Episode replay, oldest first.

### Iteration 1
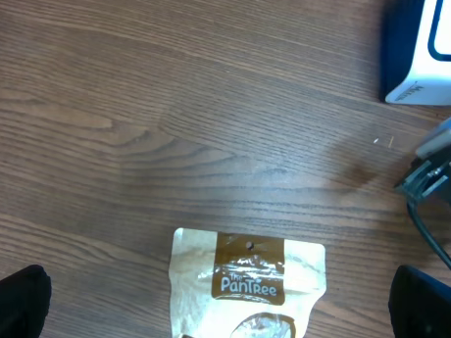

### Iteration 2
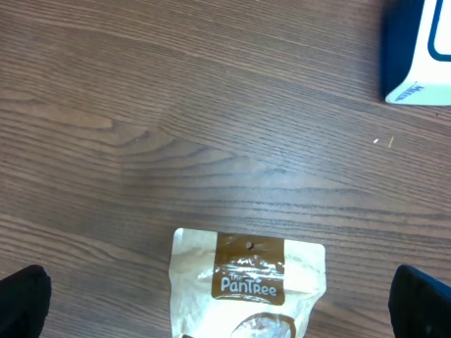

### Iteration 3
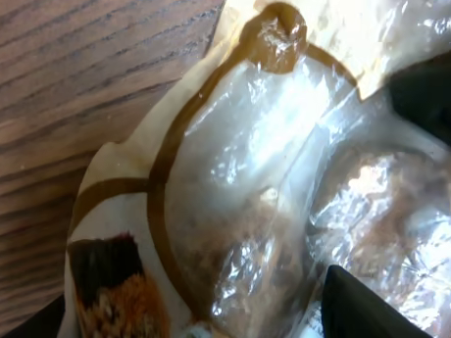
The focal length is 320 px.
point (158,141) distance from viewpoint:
9.8 cm
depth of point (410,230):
11.6 cm
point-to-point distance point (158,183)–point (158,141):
1.4 cm
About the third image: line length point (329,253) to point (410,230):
3.2 cm
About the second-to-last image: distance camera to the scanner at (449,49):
28.5 cm
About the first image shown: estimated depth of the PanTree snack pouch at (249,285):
30.8 cm
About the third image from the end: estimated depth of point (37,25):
33.2 cm
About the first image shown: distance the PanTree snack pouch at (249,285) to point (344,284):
10.4 cm
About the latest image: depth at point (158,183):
9.3 cm
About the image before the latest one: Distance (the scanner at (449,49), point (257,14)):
18.4 cm
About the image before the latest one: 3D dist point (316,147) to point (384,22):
15.9 cm
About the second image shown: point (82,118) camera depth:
32.8 cm
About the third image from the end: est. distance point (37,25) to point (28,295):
34.6 cm
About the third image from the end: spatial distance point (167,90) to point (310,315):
27.7 cm
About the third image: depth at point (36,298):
10.9 cm
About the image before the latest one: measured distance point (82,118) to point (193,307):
22.2 cm
